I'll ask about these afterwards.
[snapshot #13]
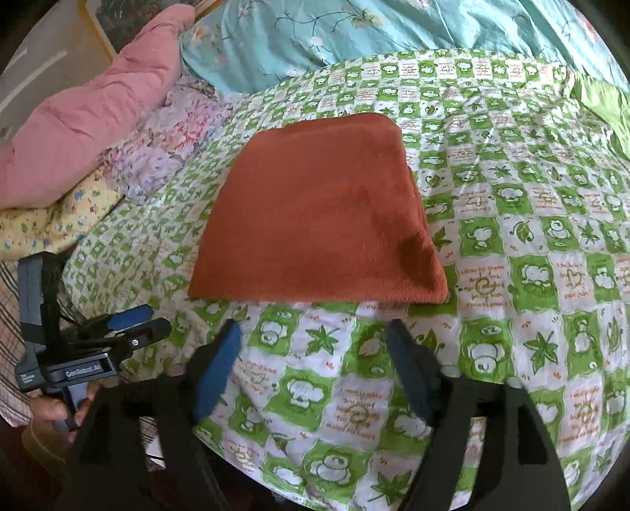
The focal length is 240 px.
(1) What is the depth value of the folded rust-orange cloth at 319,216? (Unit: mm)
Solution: 211
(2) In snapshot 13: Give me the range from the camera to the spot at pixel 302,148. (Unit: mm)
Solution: 272
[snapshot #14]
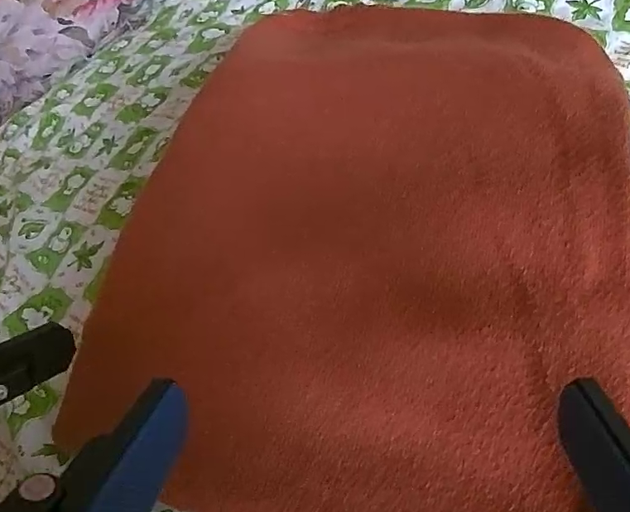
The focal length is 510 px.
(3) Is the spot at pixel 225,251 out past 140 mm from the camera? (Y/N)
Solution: Y
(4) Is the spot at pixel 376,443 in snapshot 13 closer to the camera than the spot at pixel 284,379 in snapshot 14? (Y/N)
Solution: Y
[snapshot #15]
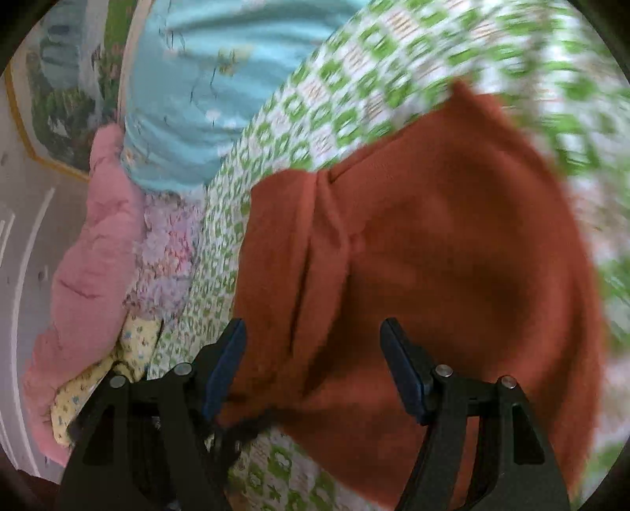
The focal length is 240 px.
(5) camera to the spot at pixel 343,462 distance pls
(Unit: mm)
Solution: 133
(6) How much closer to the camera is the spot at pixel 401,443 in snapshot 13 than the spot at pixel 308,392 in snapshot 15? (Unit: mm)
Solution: 71
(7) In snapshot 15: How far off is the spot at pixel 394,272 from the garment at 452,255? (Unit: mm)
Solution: 45
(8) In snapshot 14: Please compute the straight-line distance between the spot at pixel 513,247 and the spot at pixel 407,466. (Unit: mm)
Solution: 81
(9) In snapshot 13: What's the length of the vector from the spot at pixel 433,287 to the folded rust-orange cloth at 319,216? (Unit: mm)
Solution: 113
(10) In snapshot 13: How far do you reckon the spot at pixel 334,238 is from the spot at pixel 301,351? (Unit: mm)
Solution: 94
